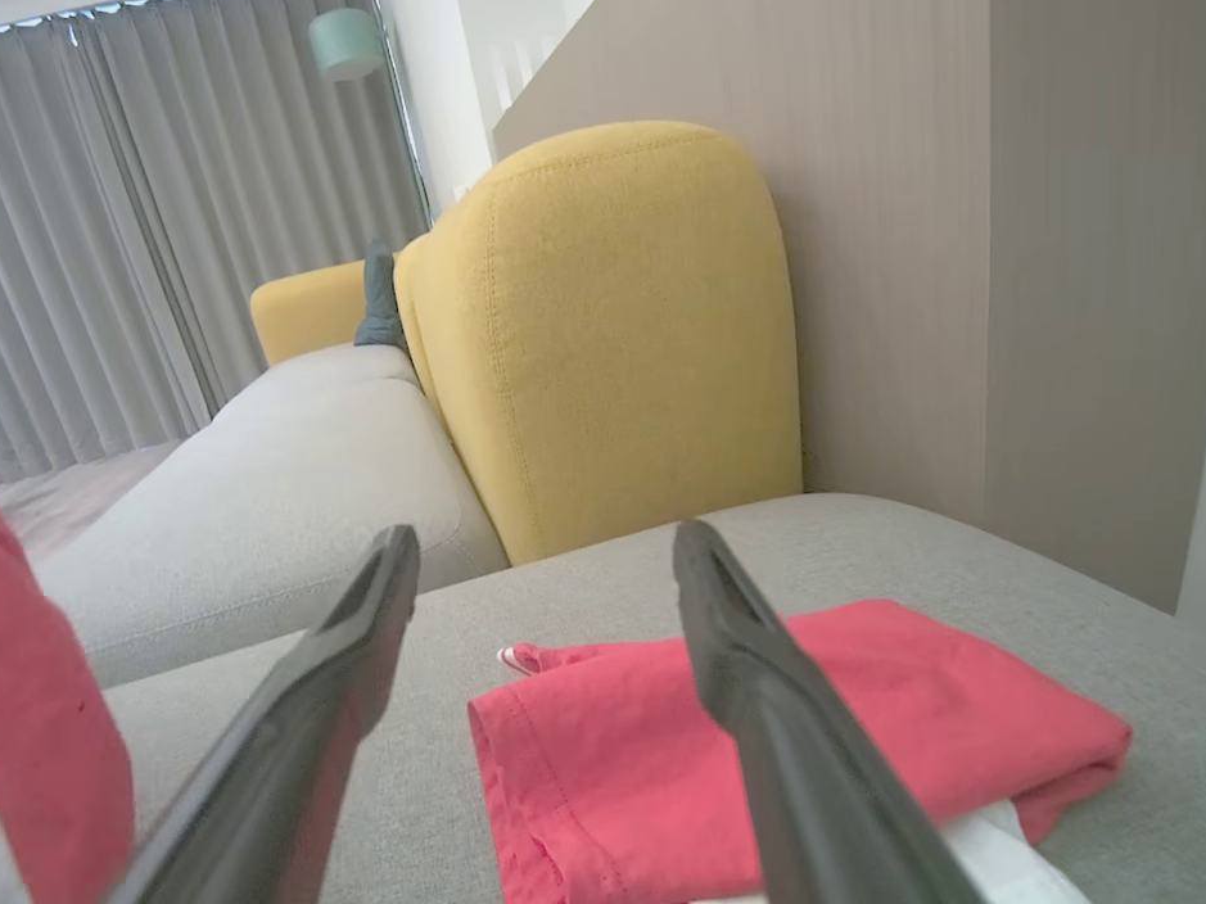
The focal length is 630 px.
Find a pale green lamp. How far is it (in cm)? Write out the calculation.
Position in the image: (346, 44)
Endpoints: (314, 54), (382, 34)
Apparent span = √((382 − 314)² + (54 − 34)²) = 71 px
Real span ≈ 33.4 cm
Distance = focal length × real span ÷ apparent span = 630 × 33.4 ÷ 71 = 296.4 cm
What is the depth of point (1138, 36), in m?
0.394
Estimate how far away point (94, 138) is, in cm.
304.6
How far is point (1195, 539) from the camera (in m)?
0.557
